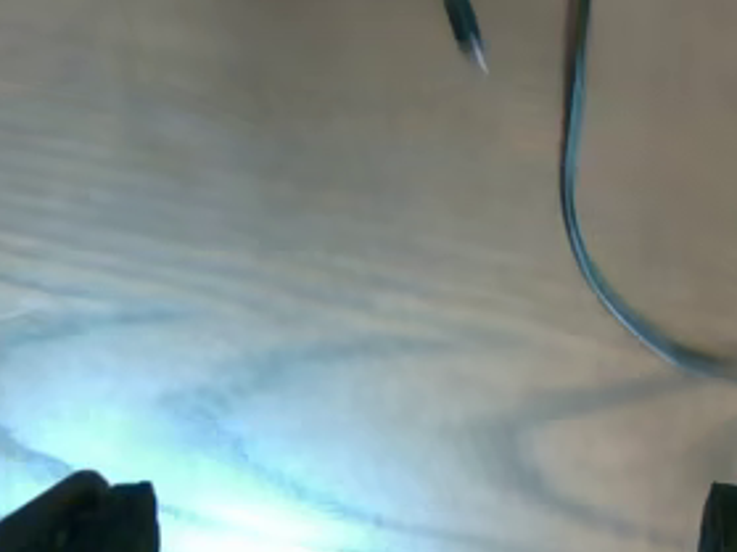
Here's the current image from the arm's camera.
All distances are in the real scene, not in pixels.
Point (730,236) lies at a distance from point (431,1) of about 155mm.
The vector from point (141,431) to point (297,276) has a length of 76mm.
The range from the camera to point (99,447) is 307mm.
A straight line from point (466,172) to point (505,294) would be 49mm long.
